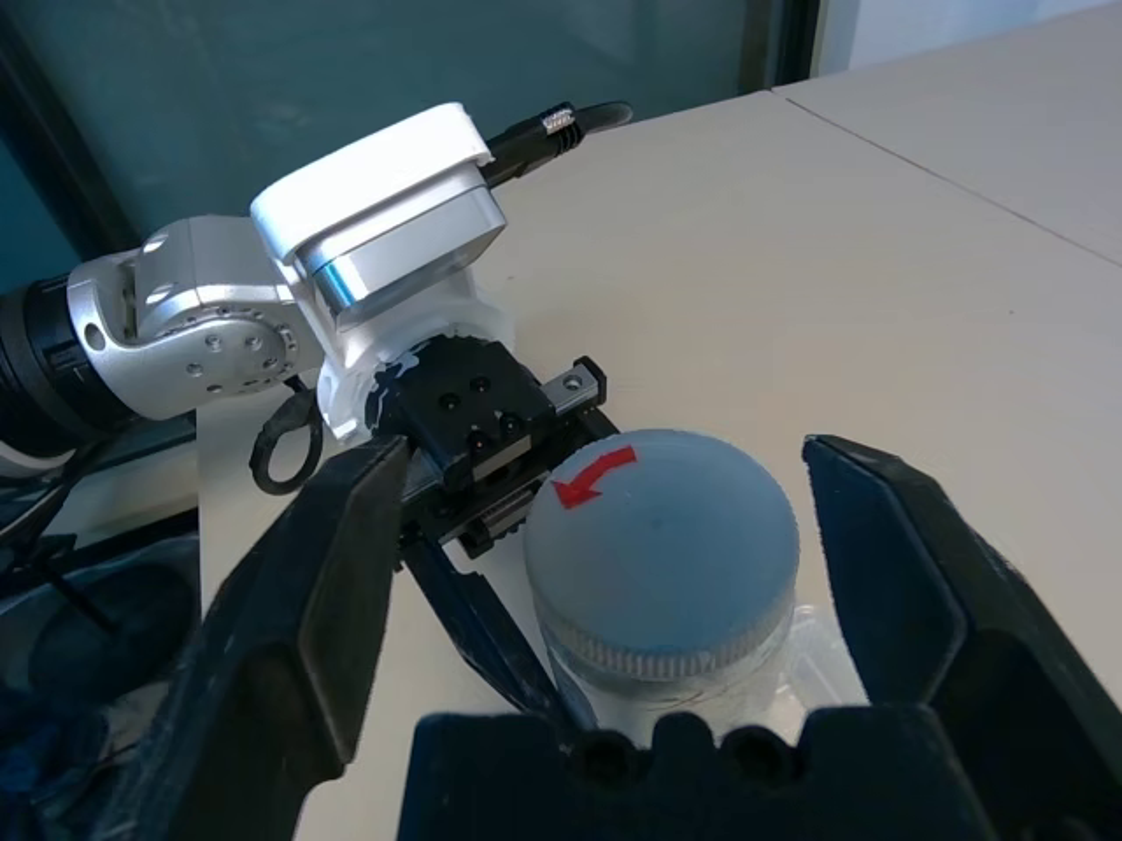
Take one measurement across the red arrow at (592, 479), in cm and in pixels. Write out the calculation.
Real size ≈ 1.9 cm
Edges: (557, 497), (635, 457)
Apparent size = √((635 − 557)² + (497 − 457)²) = 88 px
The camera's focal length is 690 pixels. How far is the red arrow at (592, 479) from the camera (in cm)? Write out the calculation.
Distance = focal length × real size / apparent size = 690 × 1.9 / 88 = 14.9 cm
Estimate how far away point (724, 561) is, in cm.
12.8
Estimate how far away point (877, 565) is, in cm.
9.7
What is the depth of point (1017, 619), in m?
0.08
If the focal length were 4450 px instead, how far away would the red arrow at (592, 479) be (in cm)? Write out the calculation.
Distance = focal length × real size / apparent size = 4450 × 1.9 / 88 = 96.1 cm
